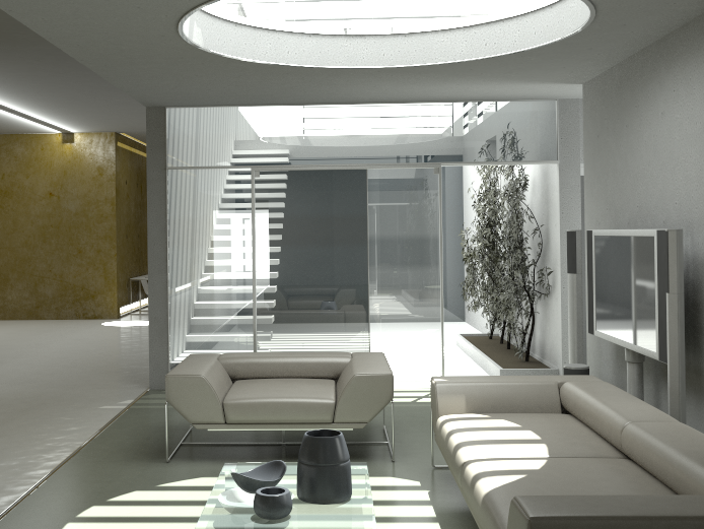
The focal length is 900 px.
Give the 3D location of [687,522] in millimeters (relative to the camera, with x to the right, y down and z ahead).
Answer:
(1043, 802, 2923)

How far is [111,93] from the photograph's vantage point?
11.3m

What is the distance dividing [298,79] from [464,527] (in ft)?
12.8

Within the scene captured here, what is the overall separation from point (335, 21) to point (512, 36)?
1237mm

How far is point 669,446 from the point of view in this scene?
3.83 m

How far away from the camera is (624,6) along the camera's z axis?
5024 millimetres

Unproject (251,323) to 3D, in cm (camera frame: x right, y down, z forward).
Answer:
(-96, 56, 854)

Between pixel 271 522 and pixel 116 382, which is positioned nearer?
pixel 271 522

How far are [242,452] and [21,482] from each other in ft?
4.78

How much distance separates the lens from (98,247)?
51.1ft

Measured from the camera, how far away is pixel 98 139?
15.5 m

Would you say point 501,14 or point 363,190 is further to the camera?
point 363,190

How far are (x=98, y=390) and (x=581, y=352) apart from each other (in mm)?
4431

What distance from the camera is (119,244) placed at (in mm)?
15805

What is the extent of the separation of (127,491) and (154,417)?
6.87ft

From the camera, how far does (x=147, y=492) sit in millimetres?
5147

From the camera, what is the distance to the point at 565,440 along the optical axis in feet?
15.1

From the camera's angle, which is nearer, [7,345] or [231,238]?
[231,238]

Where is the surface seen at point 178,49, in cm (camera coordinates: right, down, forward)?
(-115, -142, 583)

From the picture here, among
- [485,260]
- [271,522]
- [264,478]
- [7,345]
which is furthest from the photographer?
[7,345]

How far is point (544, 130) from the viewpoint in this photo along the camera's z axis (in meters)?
8.54

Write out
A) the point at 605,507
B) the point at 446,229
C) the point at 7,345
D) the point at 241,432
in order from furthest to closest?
the point at 446,229 → the point at 7,345 → the point at 241,432 → the point at 605,507

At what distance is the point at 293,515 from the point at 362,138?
499 centimetres
